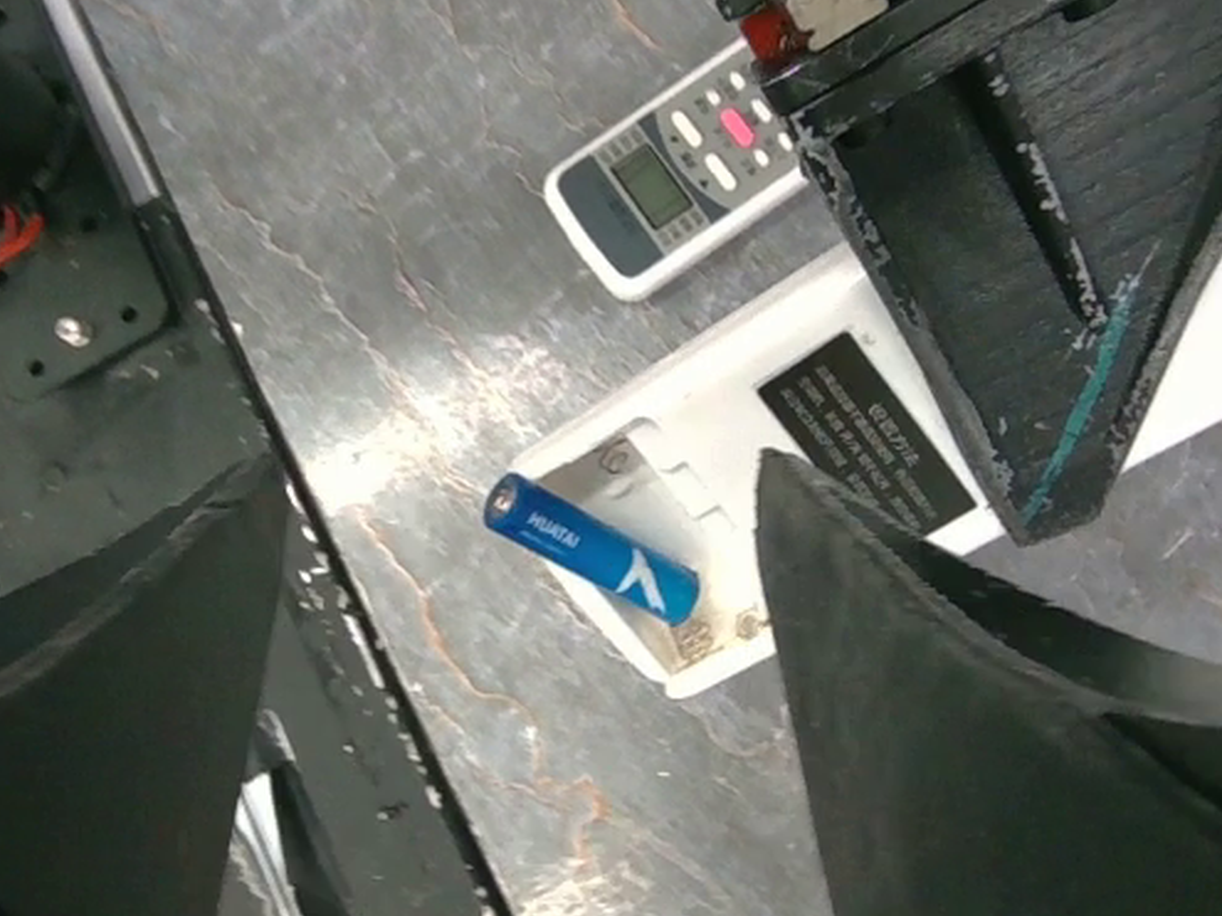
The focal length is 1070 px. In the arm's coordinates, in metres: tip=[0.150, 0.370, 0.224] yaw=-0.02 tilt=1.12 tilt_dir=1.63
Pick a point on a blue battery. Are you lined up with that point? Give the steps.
Blue battery: at (529, 512)
Where the gripper would land if lowered straight down: (544, 493)
Gap right in the image ≈ -0.002 m
Gap up in the image ≈ -0.003 m
Image right, in the arm's axes = (cos(yaw), sin(yaw)) = (cos(-0.02), sin(-0.02)) = (1.000, -0.020)
Image up, in the arm's axes = (-sin(yaw), cos(yaw)) = (0.020, 1.000)
Move = gap right * image right + gap up * image up = -0.002 * (1.000, -0.020) + (-0.003) * (0.020, 1.000) = (-0.002, -0.003) m
Goal = tip + move = (0.150, 0.370) + (-0.002, -0.003) = (0.148, 0.367) m
Length of the move = sqrt((-0.002)^2 + (-0.003)^2) = 0.004 m
Lined up (within 0.02 m)? 0.004 < 0.02, so yes
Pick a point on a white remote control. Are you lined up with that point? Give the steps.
White remote control: at (682, 171)
Where the gripper would land if lowered straight down: (544, 493)
Gap right in the image ≈ 0.024 m
Gap up in the image ≈ 0.121 m
Image right, in the arm's axes = (cos(yaw), sin(yaw)) = (cos(-0.02), sin(-0.02)) = (1.000, -0.020)
Image up, in the arm's axes = (-sin(yaw), cos(yaw)) = (0.020, 1.000)
Move = gap right * image right + gap up * image up = 0.024 * (1.000, -0.020) + 0.121 * (0.020, 1.000) = (0.026, 0.121) m
Goal = tip + move = (0.150, 0.370) + (0.026, 0.121) = (0.176, 0.491) m
Length of the move = sqrt(0.026^2 + 0.121^2) = 0.124 m
Lined up (within 0.02 m)? 0.124 >= 0.02, so no
